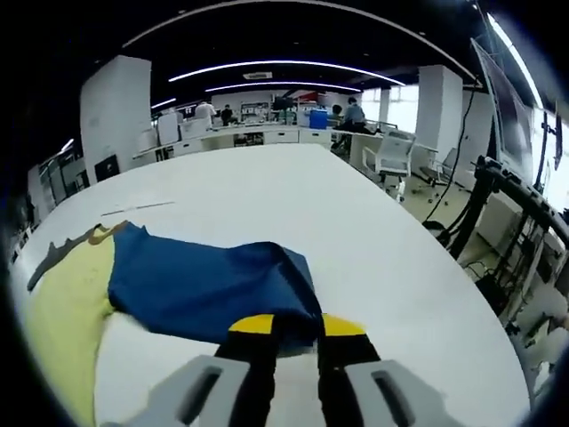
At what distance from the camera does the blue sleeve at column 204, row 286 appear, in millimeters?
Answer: 170 mm
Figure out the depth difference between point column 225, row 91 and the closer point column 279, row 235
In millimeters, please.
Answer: 4521 mm
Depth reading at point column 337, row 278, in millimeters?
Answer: 187 mm
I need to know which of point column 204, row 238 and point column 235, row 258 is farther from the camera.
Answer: point column 204, row 238
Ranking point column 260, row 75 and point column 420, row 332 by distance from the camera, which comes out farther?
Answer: point column 260, row 75
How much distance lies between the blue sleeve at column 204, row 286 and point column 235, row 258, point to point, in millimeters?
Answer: 50 mm
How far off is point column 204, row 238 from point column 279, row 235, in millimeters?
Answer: 109 mm
